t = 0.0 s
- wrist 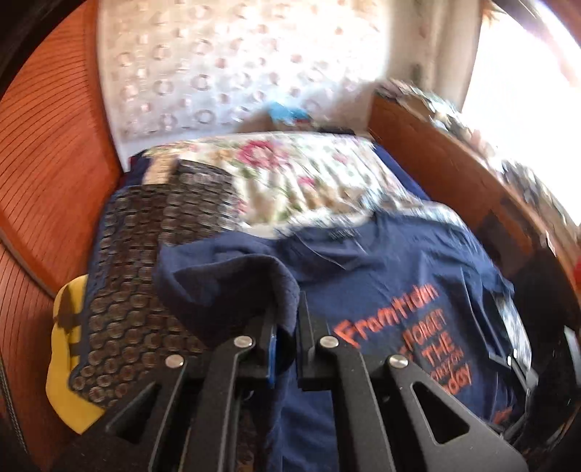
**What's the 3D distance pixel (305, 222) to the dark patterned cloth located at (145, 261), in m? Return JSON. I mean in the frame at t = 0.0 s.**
{"estimate_m": 0.259}

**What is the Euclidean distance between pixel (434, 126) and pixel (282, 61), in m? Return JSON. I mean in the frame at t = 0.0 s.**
{"estimate_m": 1.295}

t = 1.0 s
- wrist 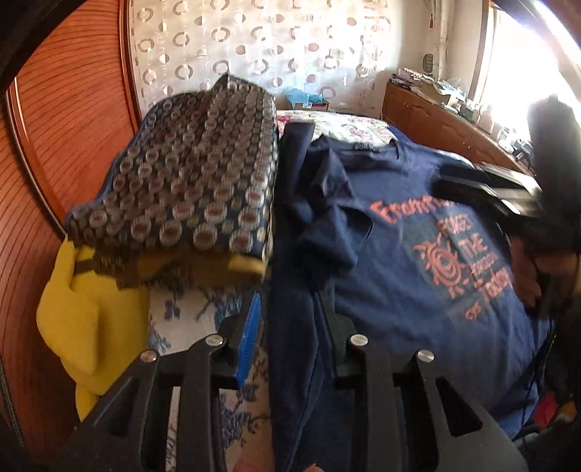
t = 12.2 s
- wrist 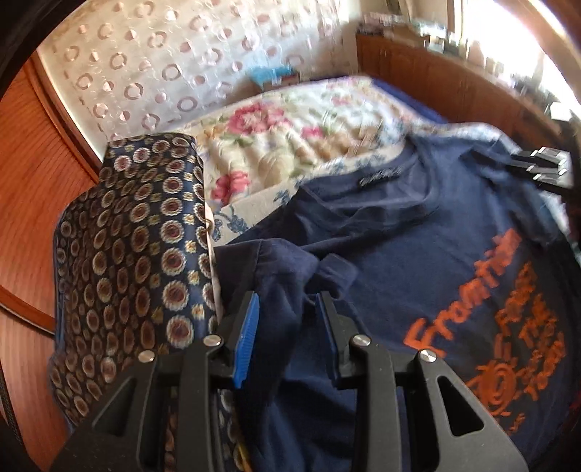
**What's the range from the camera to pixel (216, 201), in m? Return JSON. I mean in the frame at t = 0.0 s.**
{"estimate_m": 0.266}

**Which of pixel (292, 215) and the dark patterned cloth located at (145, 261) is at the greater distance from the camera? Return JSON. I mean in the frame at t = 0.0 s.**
{"estimate": "pixel (292, 215)"}

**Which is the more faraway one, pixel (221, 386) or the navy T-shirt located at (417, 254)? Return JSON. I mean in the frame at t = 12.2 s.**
{"estimate": "navy T-shirt located at (417, 254)"}

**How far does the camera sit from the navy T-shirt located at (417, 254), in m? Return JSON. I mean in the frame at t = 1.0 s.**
{"estimate_m": 0.220}

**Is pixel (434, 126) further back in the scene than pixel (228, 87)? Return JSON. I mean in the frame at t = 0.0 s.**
{"estimate": false}

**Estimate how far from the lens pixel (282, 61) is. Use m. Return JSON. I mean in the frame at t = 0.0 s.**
{"estimate_m": 1.387}

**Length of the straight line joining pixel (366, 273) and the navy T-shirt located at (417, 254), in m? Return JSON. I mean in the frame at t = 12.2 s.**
{"estimate_m": 0.050}

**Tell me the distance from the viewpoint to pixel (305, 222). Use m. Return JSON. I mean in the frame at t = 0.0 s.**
{"estimate_m": 0.380}

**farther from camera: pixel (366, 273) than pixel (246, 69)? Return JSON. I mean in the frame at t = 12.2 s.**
{"estimate": false}

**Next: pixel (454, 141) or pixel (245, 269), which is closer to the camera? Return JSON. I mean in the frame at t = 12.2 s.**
{"estimate": "pixel (245, 269)"}

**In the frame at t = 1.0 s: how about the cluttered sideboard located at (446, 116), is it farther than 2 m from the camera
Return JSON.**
{"estimate": false}

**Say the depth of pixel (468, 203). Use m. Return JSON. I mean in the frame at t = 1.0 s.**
{"estimate_m": 0.122}

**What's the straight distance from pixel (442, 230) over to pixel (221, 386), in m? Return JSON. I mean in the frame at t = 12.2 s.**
{"estimate_m": 0.210}

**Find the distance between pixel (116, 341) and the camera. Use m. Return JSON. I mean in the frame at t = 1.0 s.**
{"estimate_m": 0.173}

